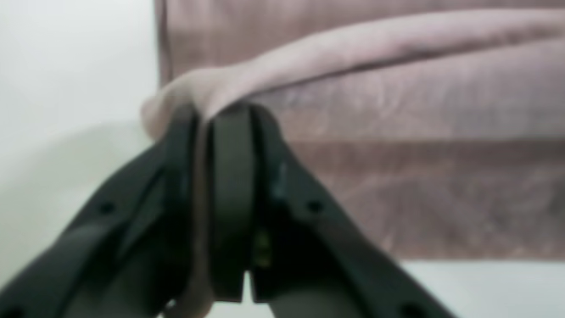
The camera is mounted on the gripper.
Estimate how far from the lens point (456, 275) is. Measure in inches. Digits only. -> 7.1
How far into the scene is point (530, 192), counting from the camera, in inches? Digits only. -> 7.0
Let me know the depth of point (285, 30). Measure in inches. Digits only. -> 7.6
Tell me the distance from the viewpoint to point (126, 136). Measure in inches. Digits only. -> 8.2
Estimate how far from the lens point (450, 51) is. Measure in inches. Digits only. -> 6.9
What's the camera's distance to point (211, 20), in inches? Digits only. -> 7.7
